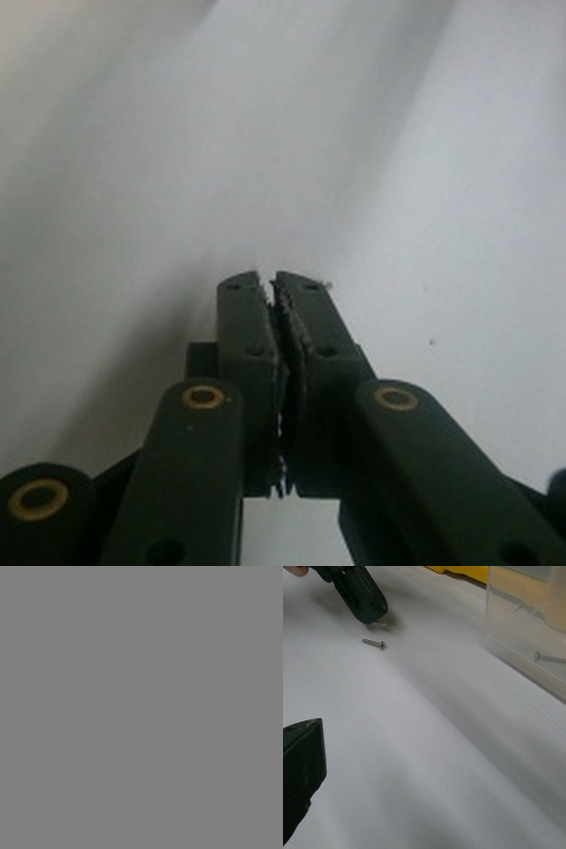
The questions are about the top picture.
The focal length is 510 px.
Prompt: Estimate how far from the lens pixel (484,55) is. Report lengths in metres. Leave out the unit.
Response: 0.170

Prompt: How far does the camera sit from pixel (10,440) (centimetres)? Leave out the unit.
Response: 10.4

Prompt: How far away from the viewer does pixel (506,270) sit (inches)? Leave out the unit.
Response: 5.9

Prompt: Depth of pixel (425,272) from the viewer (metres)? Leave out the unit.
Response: 0.142

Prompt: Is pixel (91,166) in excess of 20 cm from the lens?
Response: no

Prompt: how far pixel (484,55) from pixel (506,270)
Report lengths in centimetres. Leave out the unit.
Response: 7.2

